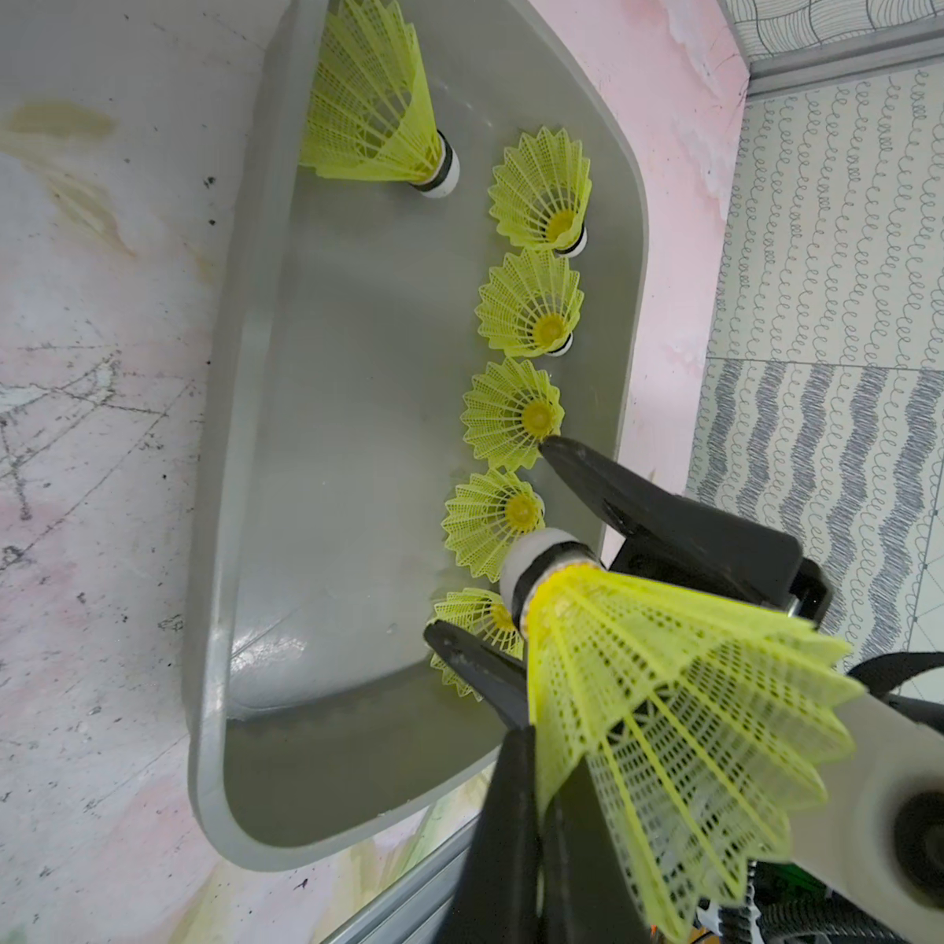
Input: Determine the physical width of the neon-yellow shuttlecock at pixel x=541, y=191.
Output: roughly 5.9 cm
